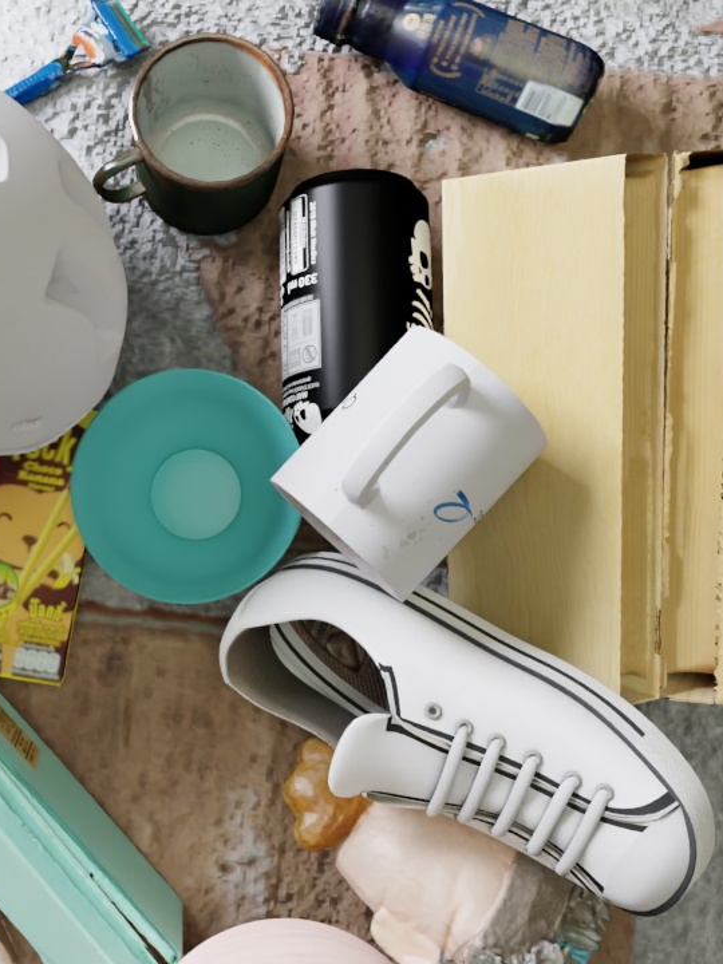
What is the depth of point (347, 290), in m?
0.61
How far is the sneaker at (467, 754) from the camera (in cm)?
57.1
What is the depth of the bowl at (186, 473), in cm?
65.2
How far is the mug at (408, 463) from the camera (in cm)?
55.0
